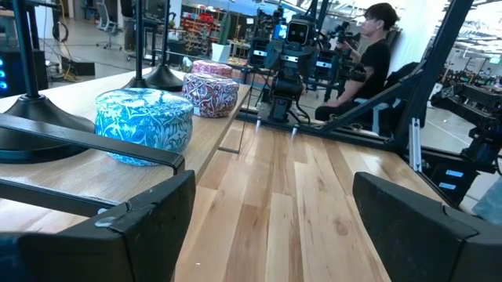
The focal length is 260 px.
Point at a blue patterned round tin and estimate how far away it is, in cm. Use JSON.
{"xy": [143, 117], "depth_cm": 16.2}
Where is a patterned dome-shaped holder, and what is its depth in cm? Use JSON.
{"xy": [209, 89], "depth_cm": 26.7}
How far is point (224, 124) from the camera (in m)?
0.282
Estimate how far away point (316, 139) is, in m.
0.746
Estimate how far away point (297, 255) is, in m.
0.326
